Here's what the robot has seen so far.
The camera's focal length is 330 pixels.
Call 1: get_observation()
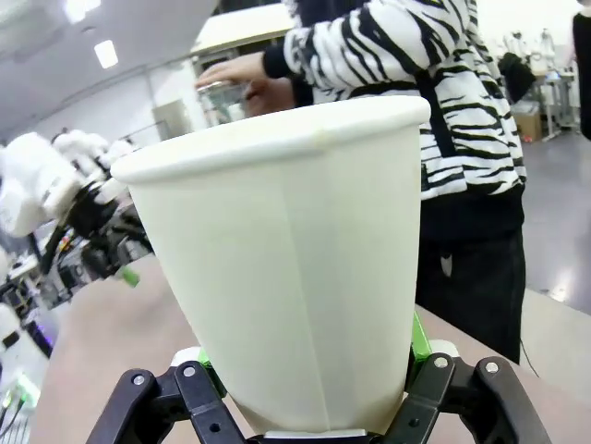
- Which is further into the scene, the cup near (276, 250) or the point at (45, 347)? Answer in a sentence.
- Comparing how far the cup near (276, 250) and the point at (45, 347) are from the camera, the farther is the point at (45, 347).
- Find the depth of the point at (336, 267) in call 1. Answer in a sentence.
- The distance from the camera to the point at (336, 267) in call 1 is 6.8 centimetres.
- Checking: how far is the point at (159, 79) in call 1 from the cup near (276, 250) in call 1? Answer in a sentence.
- The cup near (276, 250) in call 1 lies at a distance from the point at (159, 79) in call 1 of about 653.0 centimetres.
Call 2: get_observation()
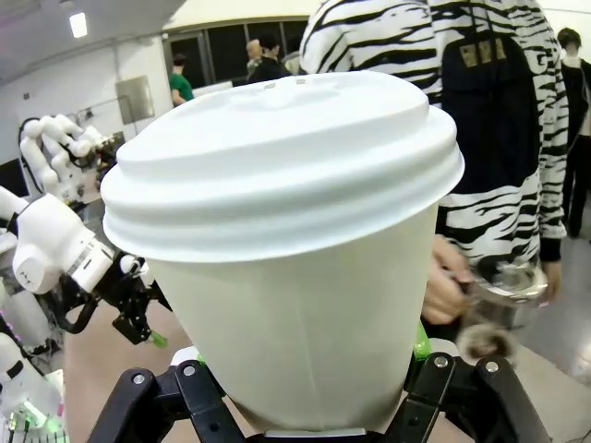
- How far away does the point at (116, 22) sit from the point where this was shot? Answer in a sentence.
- Measured from the camera, the point at (116, 22) is 368.2 centimetres away.
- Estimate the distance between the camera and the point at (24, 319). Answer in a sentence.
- The point at (24, 319) is at a depth of 171.3 centimetres.
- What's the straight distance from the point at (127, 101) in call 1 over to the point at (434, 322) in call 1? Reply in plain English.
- Straight-line distance, the point at (127, 101) in call 1 to the point at (434, 322) in call 1: 640.5 centimetres.
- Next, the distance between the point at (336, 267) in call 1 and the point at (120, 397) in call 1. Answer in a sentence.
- The distance separating the point at (336, 267) in call 1 and the point at (120, 397) in call 1 is roughly 7.7 centimetres.
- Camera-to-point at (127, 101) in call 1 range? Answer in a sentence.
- Relative to the camera, the point at (127, 101) in call 1 sits at a depth of 531.5 centimetres.
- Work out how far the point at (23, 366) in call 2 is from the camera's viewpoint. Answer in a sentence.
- Along the camera's viewing axis, the point at (23, 366) in call 2 is 57.7 centimetres out.
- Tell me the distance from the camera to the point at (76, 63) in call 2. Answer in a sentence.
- The depth of the point at (76, 63) in call 2 is 446.9 centimetres.
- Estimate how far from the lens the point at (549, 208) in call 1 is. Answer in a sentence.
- The point at (549, 208) in call 1 sits 200.5 centimetres from the camera.
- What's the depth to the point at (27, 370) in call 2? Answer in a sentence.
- The point at (27, 370) in call 2 has a depth from the camera of 59.0 centimetres.
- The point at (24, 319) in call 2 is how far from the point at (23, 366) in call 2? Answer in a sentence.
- In the real scene, the point at (23, 366) in call 2 and the point at (24, 319) in call 2 are separated by 168.0 centimetres, point to point.
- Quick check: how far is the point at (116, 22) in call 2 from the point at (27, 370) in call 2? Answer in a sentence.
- Measured in 3D, the distance from the point at (116, 22) in call 2 to the point at (27, 370) in call 2 is 492.5 centimetres.
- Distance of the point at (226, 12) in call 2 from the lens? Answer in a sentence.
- The range from the camera to the point at (226, 12) in call 2 is 510.8 centimetres.
